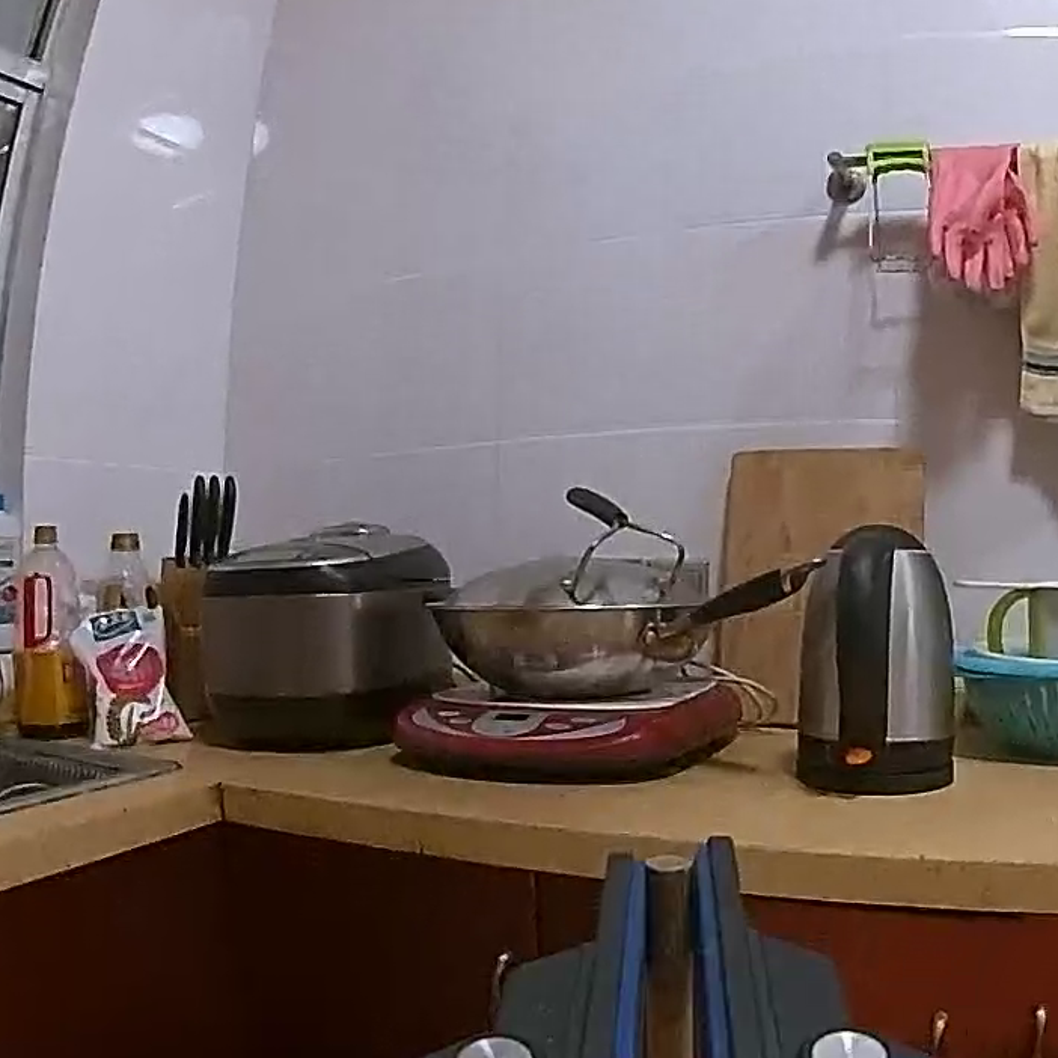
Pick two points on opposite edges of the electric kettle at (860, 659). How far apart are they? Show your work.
Real size ≈ 13.7 cm
Edge pixels: (801, 659), (951, 659)
Apparent size = 951 − 801 = 150 px
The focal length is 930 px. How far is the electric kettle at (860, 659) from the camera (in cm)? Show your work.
Depth = focal length × real size ÷ apparent size = 930 × 13.7 ÷ 150 = 84.9 cm
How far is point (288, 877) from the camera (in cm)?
81.8
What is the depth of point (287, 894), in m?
0.82
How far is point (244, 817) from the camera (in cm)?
81.8
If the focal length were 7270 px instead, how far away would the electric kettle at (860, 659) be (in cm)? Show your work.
Depth = focal length × real size ÷ apparent size = 7270 × 13.7 ÷ 150 = 664.0 cm
